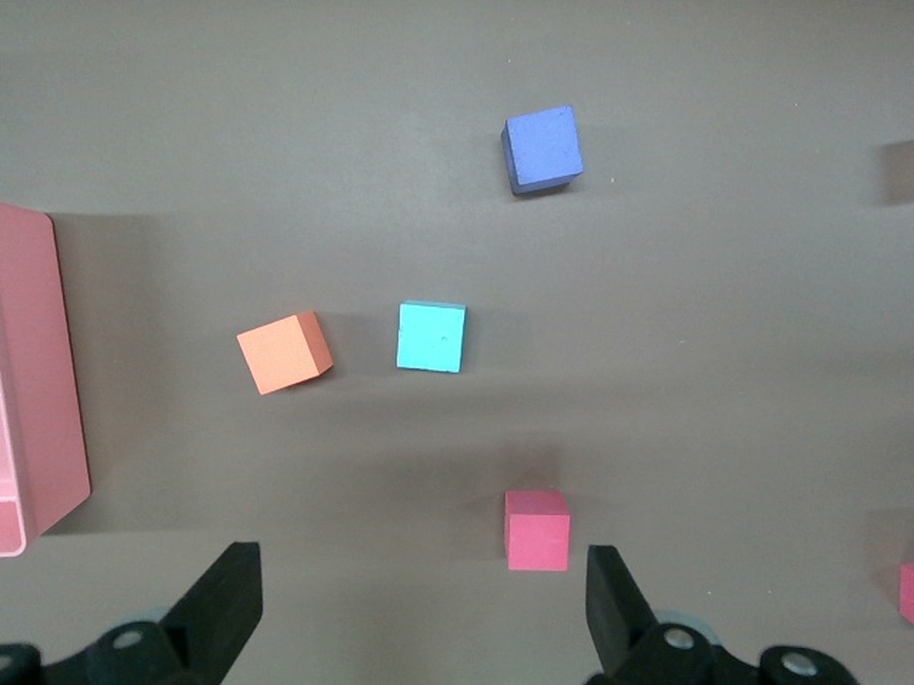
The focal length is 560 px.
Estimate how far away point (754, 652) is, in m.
0.623
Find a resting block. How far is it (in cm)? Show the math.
Pixel: (537, 520)
Edges: (536, 491), (536, 570)
Size in the image = 570 - 491 = 79 px
True size: about 7.8 cm
Depth = focal length * true size / size in the image = 560 * 7.8 / 79 = 55.3 cm
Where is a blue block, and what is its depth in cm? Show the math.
Pixel: (544, 160)
Edges: (506, 157), (577, 142)
Size in the image = sqrt((577 - 506)^2 + (157 - 142)^2) = 73 px
True size: about 6.3 cm
Depth = focal length * true size / size in the image = 560 * 6.3 / 73 = 48.3 cm
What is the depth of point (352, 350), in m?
0.570
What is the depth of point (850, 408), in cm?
58.0
